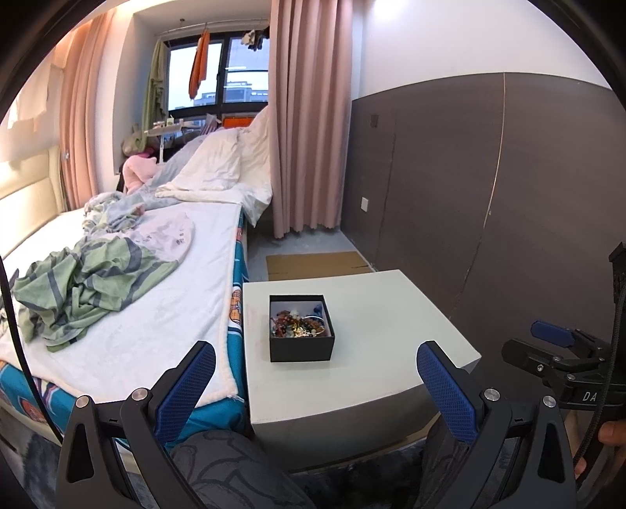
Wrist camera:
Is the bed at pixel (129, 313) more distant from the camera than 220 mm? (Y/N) Y
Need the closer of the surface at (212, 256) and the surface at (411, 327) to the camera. the surface at (411, 327)
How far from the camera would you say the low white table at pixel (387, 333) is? 462 mm
